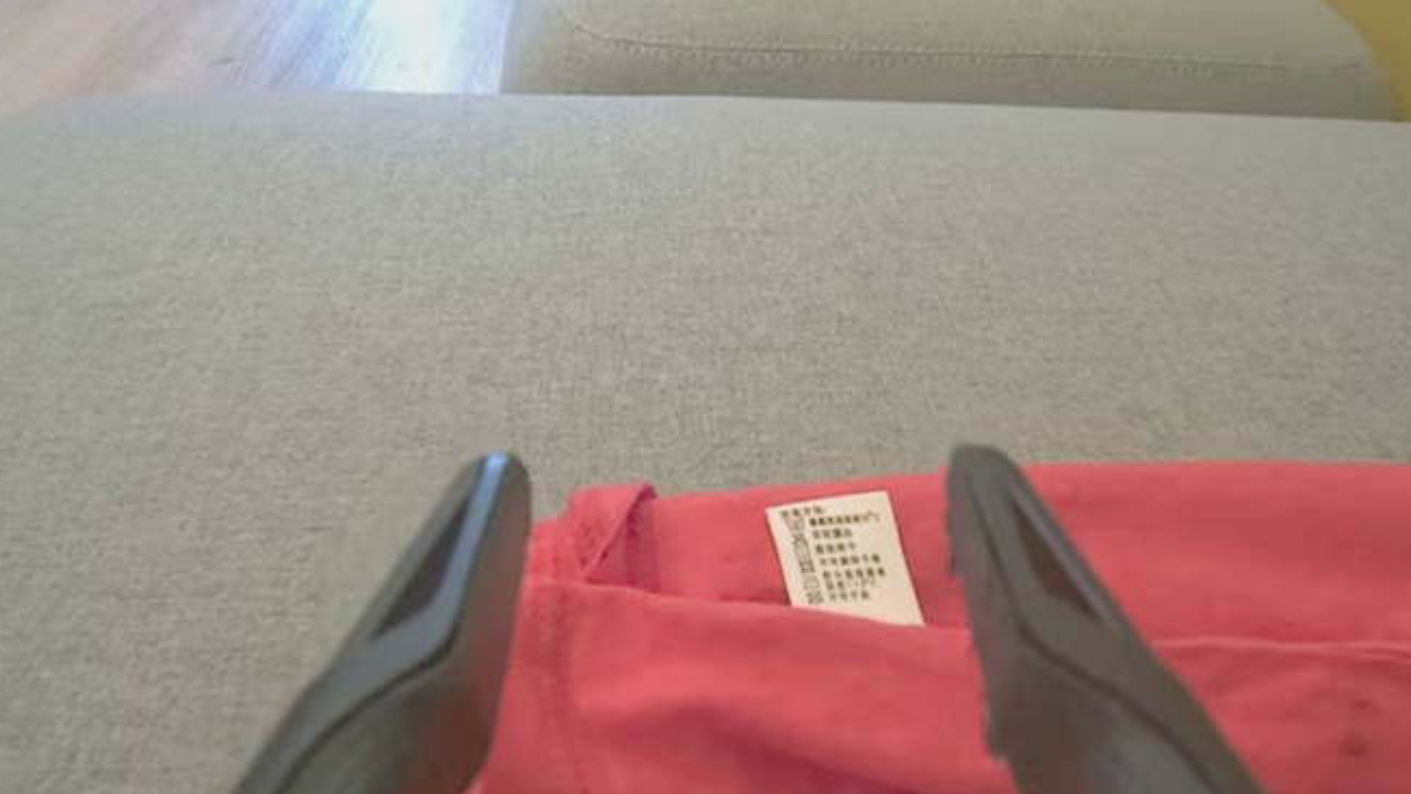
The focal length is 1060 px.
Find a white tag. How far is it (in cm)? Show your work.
Position in the image: (842, 547)
Endpoints: (784, 582), (899, 551)
Span in pixels = √((899 − 784)² + (582 − 551)²) = 119 px
True span ≈ 2.4 cm
Distance = focal length × true span ÷ span in pixels = 1060 × 2.4 ÷ 119 = 21.4 cm
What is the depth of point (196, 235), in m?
0.330
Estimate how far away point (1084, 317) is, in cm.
30.3
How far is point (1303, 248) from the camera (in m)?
0.342
